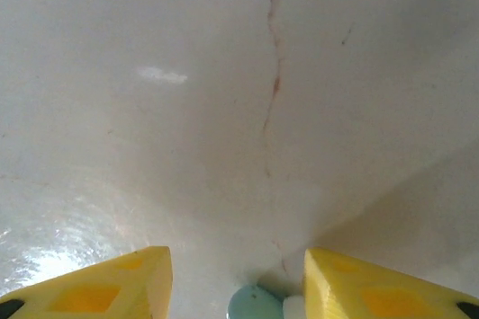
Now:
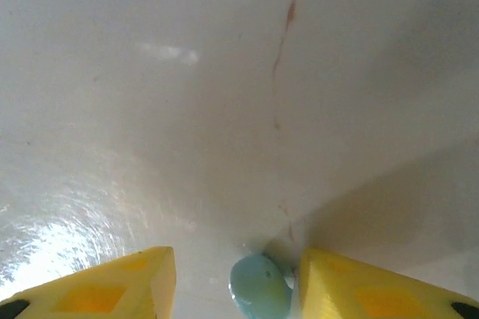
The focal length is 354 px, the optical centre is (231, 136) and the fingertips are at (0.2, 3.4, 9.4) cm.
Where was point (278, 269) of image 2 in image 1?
[274, 298]
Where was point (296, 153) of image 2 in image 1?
[286, 194]
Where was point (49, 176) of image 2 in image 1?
[63, 212]
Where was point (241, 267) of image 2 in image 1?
[239, 297]
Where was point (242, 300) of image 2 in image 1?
out of view
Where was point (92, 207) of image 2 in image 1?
[101, 239]
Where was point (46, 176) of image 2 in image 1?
[59, 212]
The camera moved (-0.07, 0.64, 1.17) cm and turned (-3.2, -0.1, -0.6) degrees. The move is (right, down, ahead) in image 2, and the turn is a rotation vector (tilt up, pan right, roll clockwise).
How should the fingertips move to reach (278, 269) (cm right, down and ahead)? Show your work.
In image 1: (274, 298)
Lens distortion: small
Without the rotation = (274, 298) rotated by (3.2, 0.1, 0.6) degrees = (272, 275)
Parallax in x = 272 - 278 = -6 px, too small to triangulate
Depth by eye ~ 9.7 cm
Right of the camera = (x - centre x) * depth / focal length = (278 - 231) * 9.7 / 354 = 1.3 cm
Down from the camera = (y - centre y) * depth / focal length = (269 - 136) * 9.7 / 354 = 3.6 cm
Offset = (right, down, depth) - fingertips = (1.3, 3.6, 9.7) - (0.2, 3.4, 9.4) = (1.1, 0.2, 0.3) cm
Would the fingertips close on that exact spot? yes
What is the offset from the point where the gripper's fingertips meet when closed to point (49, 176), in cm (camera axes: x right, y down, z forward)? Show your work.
In image 1: (63, 212)
Lens distortion: small
Without the rotation = (63, 212) rotated by (3.2, 0.1, 0.6) degrees = (65, 190)
Parallax in x = 65 - 49 = 16 px
Pixels from centre = 65 - 231 = -166 px
Depth = (focal length * move right - pixels from centre * move ahead) / parallax = (354 * (-0.07) - (-166) * 1.17) / 16 = (-24.78 - (-194.22)) / 16 = 169.44 / 16 = 10.6 cm
Right of the camera = (x - centre x) * depth / focal length = (49 - 231) * 10.6 / 354 = -5.4 cm
Down from the camera = (y - centre y) * depth / focal length = (176 - 136) * 10.6 / 354 = 1.2 cm
Offset = (right, down, depth) - fingertips = (-5.4, 1.2, 10.6) - (0.2, 3.4, 9.4) = (-5.6, -2.2, 1.2) cm
Would the fingertips close on that exact spot? no
